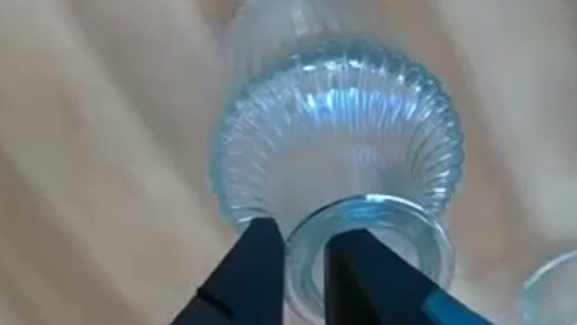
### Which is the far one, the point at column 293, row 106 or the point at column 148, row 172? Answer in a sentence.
For the point at column 293, row 106 versus the point at column 148, row 172, the deeper object is the point at column 148, row 172.

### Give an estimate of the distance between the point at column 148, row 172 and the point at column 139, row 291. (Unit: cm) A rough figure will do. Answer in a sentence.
A string stretched from the point at column 148, row 172 to the point at column 139, row 291 would measure 7 centimetres.

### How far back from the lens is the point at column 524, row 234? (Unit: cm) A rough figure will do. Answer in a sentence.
The depth of the point at column 524, row 234 is 26 centimetres.

